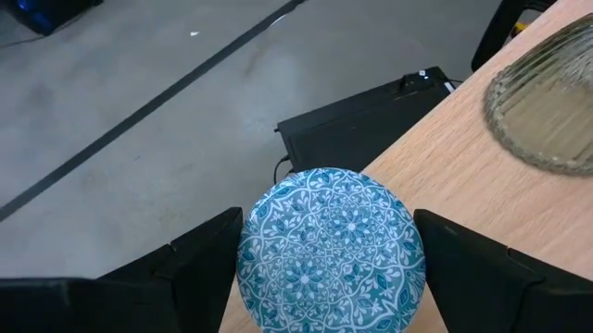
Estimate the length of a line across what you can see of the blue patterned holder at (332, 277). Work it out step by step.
Physical size ≈ 5.8 cm
Opposite edges: (239, 250), (422, 250)
Apparent size = 422 - 239 = 183 px
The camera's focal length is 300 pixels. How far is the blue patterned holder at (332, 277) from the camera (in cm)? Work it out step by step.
Depth = focal length · physical size / apparent size = 300 · 5.8 / 183 = 9.5 cm
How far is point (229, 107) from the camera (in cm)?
142.5
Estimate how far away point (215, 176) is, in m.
1.28
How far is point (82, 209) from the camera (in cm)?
130.4
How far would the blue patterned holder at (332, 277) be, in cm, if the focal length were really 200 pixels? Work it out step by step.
Depth = focal length · physical size / apparent size = 200 · 5.8 / 183 = 6.3 cm
